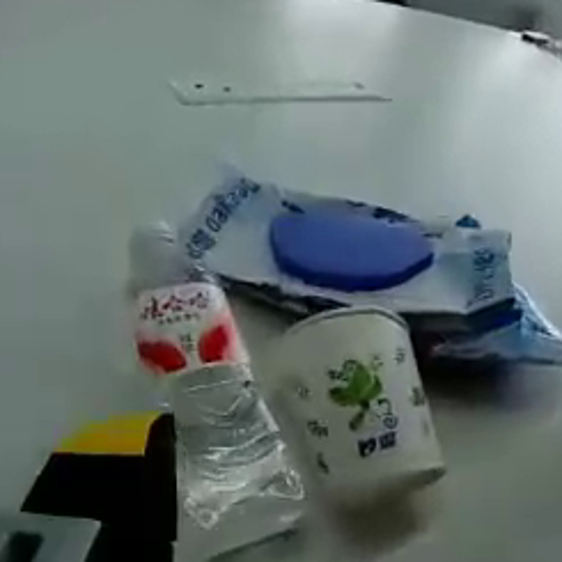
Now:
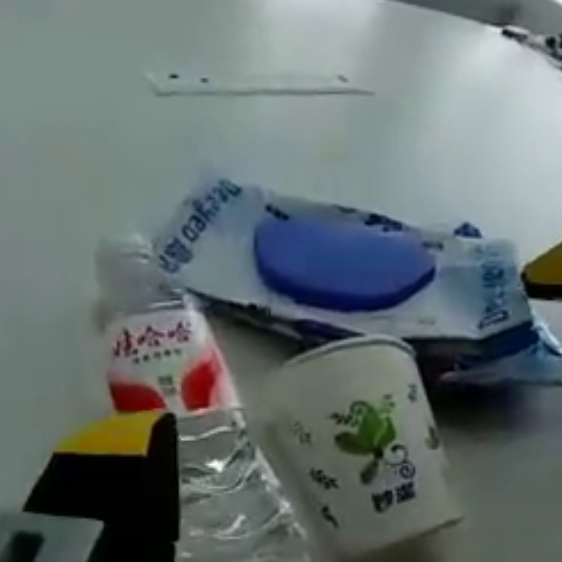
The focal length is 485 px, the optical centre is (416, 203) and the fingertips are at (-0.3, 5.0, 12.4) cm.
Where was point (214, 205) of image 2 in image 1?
[235, 200]
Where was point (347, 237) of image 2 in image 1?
[355, 227]
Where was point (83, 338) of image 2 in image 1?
[114, 314]
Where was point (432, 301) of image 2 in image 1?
[430, 283]
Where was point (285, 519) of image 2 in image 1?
[283, 466]
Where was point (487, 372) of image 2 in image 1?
[474, 347]
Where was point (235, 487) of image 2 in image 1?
[238, 428]
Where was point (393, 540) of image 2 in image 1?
[378, 486]
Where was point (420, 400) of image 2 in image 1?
[408, 362]
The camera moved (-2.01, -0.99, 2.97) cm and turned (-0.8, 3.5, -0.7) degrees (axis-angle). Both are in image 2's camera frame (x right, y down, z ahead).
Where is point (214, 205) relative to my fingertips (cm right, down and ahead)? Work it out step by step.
Match in image 1: (235, 200)
Lens distortion: too large to triangulate
Depth ≈ 29.0 cm
Right of the camera ≈ -12.9 cm
Down from the camera ≈ 0.1 cm
From the fingertips = (right, down, depth) - fingertips = (-12.9, 0.1, 29.0) - (-0.3, 5.0, 12.4) = (-12.6, -4.9, 16.6) cm
Between the fingers? no
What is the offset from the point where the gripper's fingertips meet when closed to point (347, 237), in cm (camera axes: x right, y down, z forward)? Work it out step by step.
Match in image 1: (355, 227)
Lens distortion: small
With the camera's turn undone = (355, 227) rotated by (0.8, -3.5, 0.7) degrees = (324, 219)
Shift in x = 324 - 347 = -23 px
Pixels from centre = 324 - 416 = -92 px
Depth = (focal length × move right - pixels from centre × move ahead) / shift = (485 × (-2.01) - (-92) × 2.97) / (-23) = (-974.85 - (-273.24)) / (-23) = -701.61 / (-23) = 30.5 cm
Right of the camera = (x - centre x) × depth / focal length = (347 - 416) × 30.5 / 485 = -4.3 cm
Down from the camera = (y - centre y) × depth / focal length = (237 - 203) × 30.5 / 485 = 2.1 cm
From the fingertips = (right, down, depth) - fingertips = (-4.3, 2.1, 30.5) - (-0.3, 5.0, 12.4) = (-4.0, -2.9, 18.1) cm
Between the fingers? no
